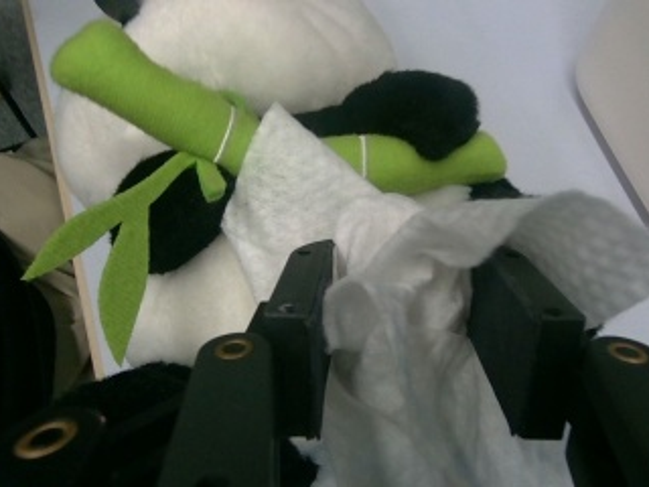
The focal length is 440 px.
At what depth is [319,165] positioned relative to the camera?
10.5cm

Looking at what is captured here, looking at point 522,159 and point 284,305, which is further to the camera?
point 522,159

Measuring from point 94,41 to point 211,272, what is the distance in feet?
0.20

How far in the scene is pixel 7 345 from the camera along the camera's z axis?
302 mm

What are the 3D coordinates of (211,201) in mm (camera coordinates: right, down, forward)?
(-29, -11, 118)

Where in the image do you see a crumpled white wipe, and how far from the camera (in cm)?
(416,295), 9.3 cm

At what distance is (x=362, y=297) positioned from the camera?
0.09 m

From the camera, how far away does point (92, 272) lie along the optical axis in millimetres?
234

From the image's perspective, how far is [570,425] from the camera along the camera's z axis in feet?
0.22

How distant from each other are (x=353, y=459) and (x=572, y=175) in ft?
0.69

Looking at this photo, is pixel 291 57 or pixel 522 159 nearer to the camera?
pixel 291 57

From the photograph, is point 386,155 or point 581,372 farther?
point 386,155

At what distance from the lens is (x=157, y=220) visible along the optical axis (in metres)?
0.13

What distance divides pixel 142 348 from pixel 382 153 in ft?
0.27

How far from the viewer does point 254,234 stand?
0.12 m

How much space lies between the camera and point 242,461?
0.05 meters

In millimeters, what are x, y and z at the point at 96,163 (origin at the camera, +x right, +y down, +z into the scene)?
(-75, -27, 152)
